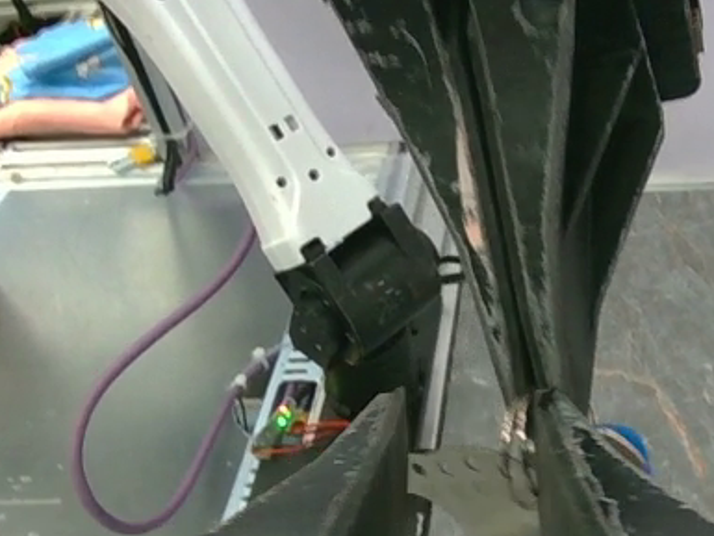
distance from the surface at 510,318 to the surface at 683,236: 528 millimeters
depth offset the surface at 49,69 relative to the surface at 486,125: 783 millimeters
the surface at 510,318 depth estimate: 147 millimeters
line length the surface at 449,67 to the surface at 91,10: 1132 millimeters
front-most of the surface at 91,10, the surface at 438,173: the surface at 438,173
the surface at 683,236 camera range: 619 millimeters
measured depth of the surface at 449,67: 139 millimeters
